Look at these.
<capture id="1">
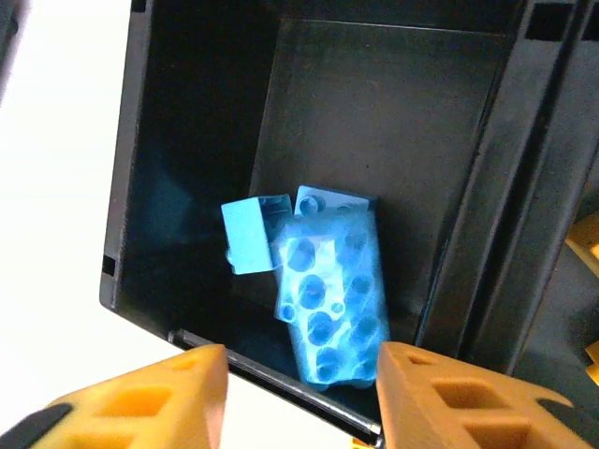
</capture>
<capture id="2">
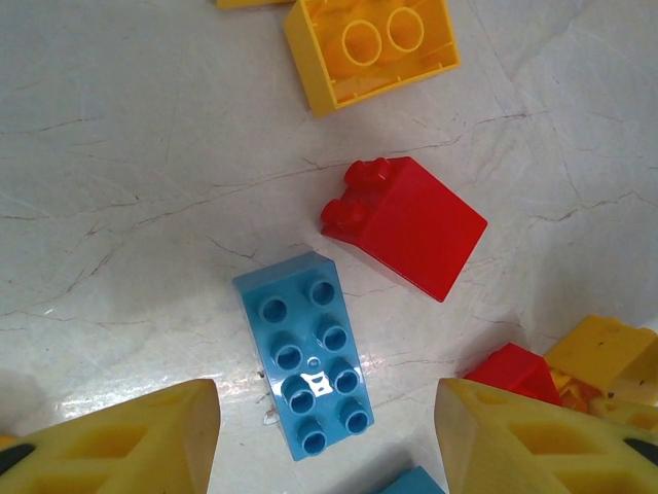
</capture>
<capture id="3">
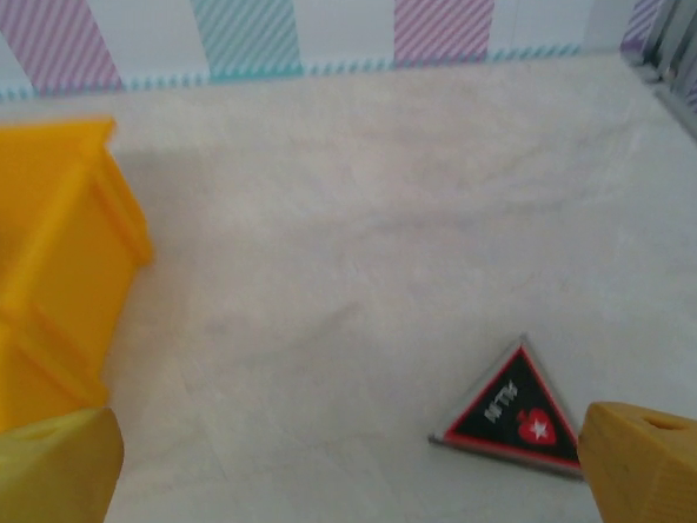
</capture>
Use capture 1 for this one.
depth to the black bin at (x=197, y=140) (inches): 5.9
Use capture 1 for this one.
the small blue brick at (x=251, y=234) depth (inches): 6.2
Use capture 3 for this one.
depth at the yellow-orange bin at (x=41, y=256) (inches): 6.9
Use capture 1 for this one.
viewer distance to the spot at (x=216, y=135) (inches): 6.3
